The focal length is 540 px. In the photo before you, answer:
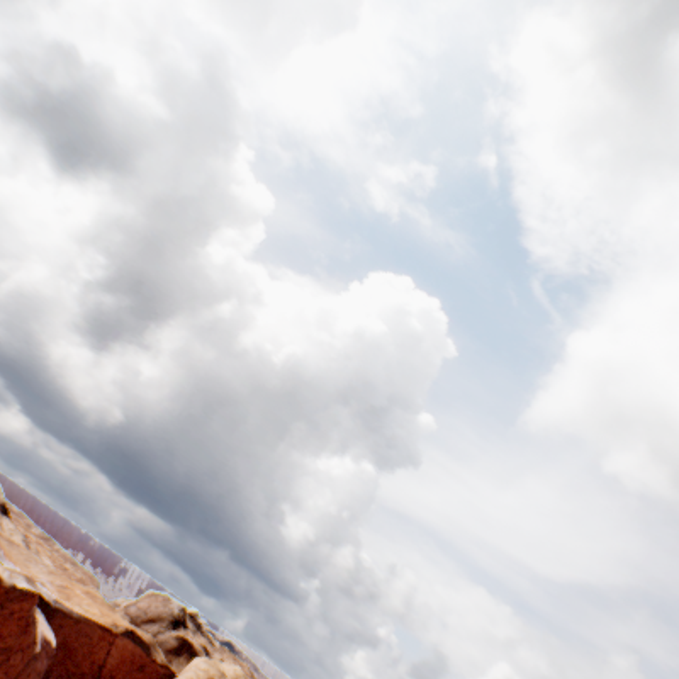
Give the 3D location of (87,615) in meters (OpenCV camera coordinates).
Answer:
(-14.50, 15.89, 35.01)

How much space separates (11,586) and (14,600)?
25.5 inches

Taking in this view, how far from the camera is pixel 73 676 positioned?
3436cm

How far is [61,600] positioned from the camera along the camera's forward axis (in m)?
35.5

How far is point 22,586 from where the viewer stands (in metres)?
19.9

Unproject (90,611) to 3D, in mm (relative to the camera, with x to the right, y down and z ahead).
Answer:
(-14887, 16336, 36410)

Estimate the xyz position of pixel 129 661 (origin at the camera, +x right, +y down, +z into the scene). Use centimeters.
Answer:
(-1256, 1946, 3668)

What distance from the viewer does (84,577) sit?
66.9 meters

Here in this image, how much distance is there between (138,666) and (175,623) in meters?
18.6

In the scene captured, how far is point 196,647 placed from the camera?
5188cm

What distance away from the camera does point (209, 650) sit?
58568 millimetres

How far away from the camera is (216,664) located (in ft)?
137

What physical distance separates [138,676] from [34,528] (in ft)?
127

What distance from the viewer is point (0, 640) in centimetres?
2045

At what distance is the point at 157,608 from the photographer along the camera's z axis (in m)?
55.8
